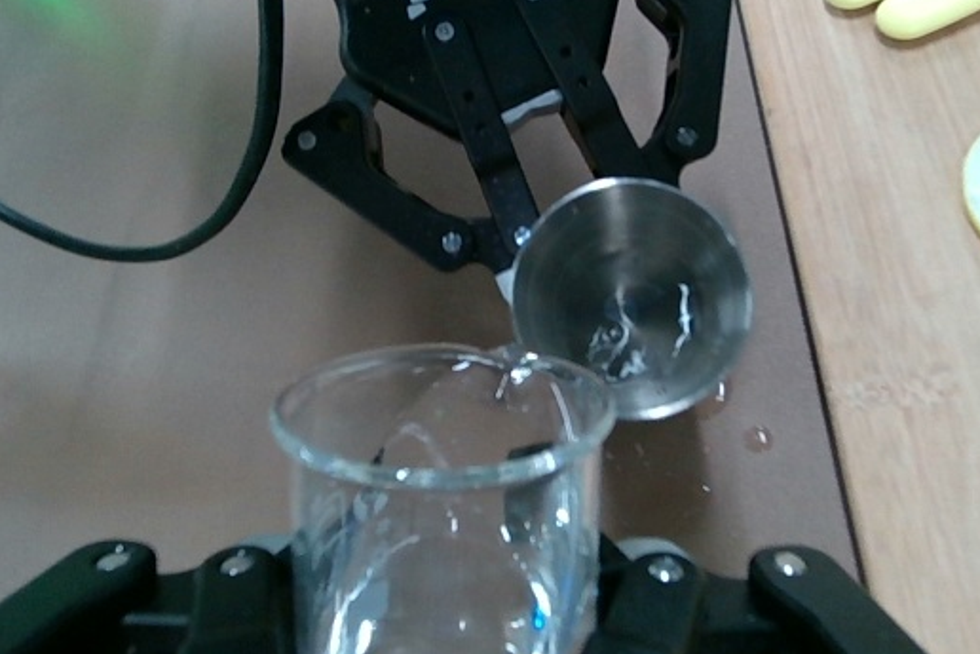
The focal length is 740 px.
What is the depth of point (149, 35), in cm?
52.6
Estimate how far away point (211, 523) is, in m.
0.31
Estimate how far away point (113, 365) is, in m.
0.38
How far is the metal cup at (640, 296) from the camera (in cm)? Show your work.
True size ~ 5.3 cm
Edge pixels: (537, 221), (732, 364)
Apparent size = sqrt((732 - 537)**2 + (364 - 221)**2) = 242 px
Depth = focal length * true size / apparent size = 740 * 5.3 / 242 = 16.2 cm
